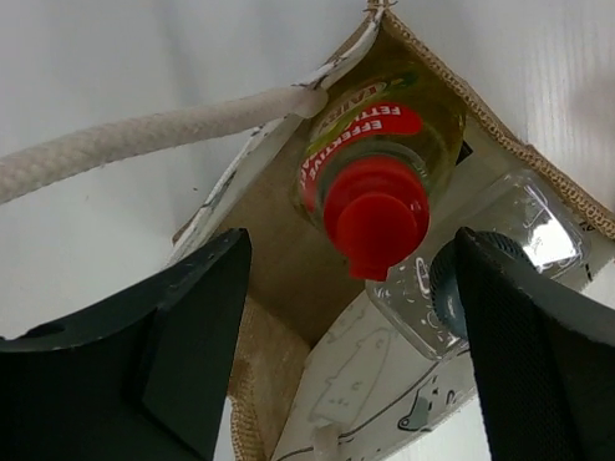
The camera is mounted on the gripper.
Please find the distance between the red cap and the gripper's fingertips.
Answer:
~2.9 cm
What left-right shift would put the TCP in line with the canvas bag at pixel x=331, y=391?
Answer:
0.8 cm left
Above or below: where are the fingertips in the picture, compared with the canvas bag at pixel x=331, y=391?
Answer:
above
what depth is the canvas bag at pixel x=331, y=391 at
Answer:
~26.7 cm
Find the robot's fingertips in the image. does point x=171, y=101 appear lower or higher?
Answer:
higher
